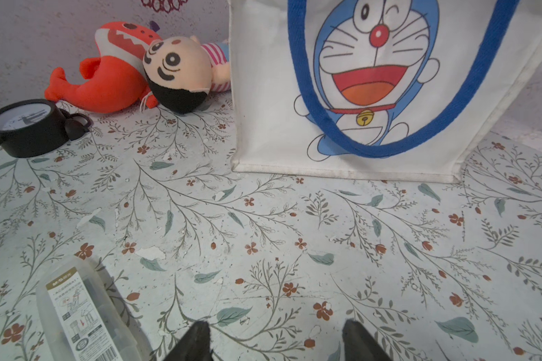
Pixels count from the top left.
1. how far to strafe and how far to raise or lower to aim at the peach-faced plush doll near (x=186, y=66)
Answer in a sentence.
Lining the jaws up with the peach-faced plush doll near (x=186, y=66) requires a translation of 143 mm to the left and 104 mm up.
2. how far to strafe and how far to raise or lower to aim at the canvas bag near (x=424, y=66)
Answer in a sentence.
Lining the jaws up with the canvas bag requires a translation of 150 mm to the right and 99 mm up.
3. If the gripper moves 100 mm in the direction it points, is it still short of the canvas bag, or not? (Y/N)
Y
